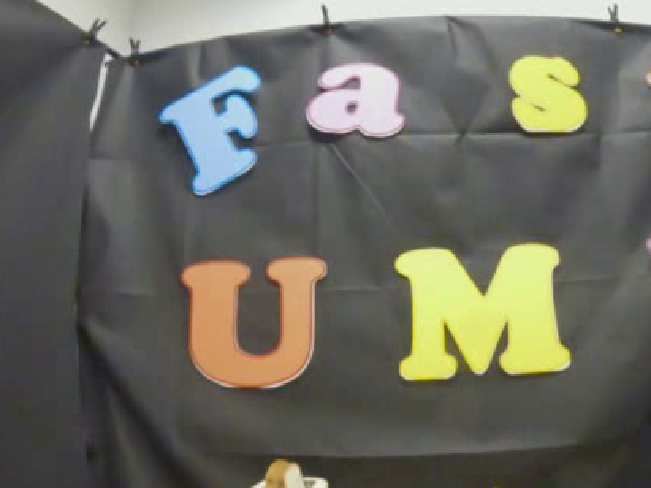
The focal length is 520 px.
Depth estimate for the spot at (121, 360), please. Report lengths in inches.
~41.6 inches
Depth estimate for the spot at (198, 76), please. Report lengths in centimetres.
~140.2 centimetres
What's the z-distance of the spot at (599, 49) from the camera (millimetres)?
~1266 millimetres
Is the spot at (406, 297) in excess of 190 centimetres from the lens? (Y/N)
N
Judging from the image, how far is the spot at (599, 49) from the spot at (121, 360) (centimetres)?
~157.3 centimetres
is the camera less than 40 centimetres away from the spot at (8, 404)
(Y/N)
N
